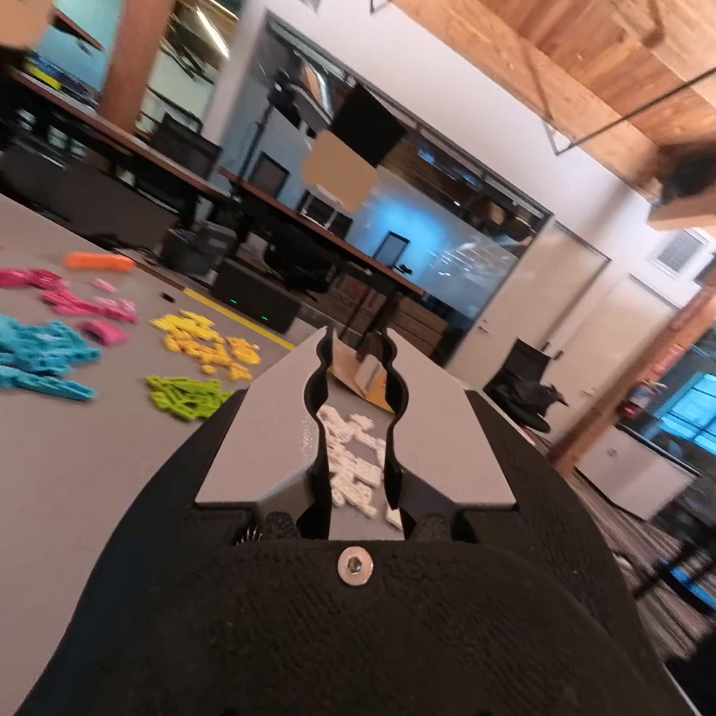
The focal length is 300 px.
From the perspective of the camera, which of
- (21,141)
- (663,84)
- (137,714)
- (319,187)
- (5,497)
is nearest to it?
(137,714)

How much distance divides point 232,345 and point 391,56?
13.616 feet

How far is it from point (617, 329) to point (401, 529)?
16.823ft

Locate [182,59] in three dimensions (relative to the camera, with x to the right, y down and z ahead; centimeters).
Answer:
(-188.0, -320.3, 321.9)

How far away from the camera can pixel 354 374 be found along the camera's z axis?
463 millimetres

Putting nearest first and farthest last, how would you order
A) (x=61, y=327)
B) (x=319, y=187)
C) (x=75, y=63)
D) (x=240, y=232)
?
1. (x=61, y=327)
2. (x=319, y=187)
3. (x=240, y=232)
4. (x=75, y=63)

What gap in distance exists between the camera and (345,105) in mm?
1259

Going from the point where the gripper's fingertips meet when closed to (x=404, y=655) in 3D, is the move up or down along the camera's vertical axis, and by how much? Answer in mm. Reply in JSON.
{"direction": "down", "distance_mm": 54}

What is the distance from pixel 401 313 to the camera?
4.005 m

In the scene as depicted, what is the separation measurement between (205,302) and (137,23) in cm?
290.8

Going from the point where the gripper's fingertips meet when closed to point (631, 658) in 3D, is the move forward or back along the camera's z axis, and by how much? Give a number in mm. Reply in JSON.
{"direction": "back", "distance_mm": 110}

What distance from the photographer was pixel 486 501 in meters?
0.064

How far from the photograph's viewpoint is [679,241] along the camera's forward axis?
3.617 m

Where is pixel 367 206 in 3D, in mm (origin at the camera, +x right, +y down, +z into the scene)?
(109, -1813, 3584)

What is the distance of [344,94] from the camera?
341.4 centimetres

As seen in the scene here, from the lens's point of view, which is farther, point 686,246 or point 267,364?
point 686,246

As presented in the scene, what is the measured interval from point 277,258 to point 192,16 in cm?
314.8

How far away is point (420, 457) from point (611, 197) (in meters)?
4.862

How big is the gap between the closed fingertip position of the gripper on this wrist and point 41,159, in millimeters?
651

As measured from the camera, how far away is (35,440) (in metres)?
0.150

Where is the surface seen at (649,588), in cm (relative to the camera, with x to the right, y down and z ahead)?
(112.3, 89.0, 115.9)

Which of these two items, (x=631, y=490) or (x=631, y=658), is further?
(x=631, y=490)

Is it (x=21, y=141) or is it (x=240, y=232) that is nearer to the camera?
(x=21, y=141)

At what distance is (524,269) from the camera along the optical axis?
12.419 feet

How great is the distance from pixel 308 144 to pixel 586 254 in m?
3.588

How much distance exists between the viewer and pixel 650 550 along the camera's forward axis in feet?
8.838

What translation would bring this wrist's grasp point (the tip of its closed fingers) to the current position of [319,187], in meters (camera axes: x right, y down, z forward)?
(-0.188, -0.827, 1.324)
